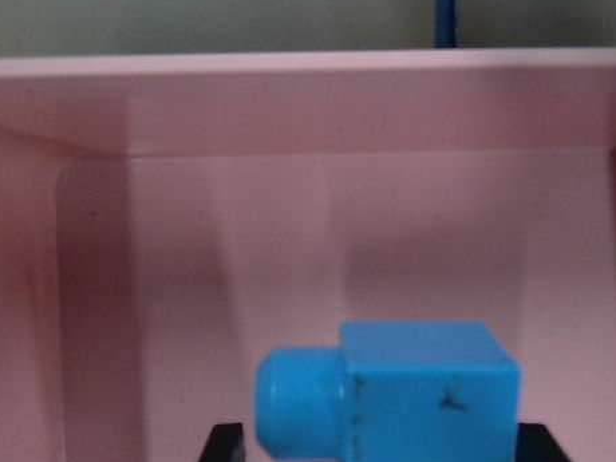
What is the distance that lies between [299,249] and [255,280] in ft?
0.066

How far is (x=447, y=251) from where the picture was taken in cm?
23.4

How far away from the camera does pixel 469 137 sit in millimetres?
210

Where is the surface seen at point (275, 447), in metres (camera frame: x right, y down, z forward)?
(-0.007, 0.047, 0.137)

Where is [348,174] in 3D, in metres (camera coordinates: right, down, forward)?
(0.015, -0.021, 0.234)

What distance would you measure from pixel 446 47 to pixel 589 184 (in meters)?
0.076

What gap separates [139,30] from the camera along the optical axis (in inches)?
9.28

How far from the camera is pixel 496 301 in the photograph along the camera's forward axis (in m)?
0.234

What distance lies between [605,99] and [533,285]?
9.4 cm

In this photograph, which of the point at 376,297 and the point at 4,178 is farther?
the point at 376,297

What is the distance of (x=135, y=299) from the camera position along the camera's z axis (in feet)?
0.773

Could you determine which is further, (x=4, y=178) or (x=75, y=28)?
(x=75, y=28)

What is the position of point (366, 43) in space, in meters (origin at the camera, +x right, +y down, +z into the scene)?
(0.022, -0.071, 0.234)

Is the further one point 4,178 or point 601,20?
point 601,20

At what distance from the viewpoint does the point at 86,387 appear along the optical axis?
23.6 centimetres

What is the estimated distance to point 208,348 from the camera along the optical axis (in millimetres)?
236

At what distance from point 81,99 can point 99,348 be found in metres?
0.116

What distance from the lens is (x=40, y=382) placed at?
220 millimetres

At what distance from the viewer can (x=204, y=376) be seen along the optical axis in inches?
9.30

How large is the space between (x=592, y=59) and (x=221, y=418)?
0.178 meters

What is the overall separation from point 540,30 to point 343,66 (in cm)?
13.7
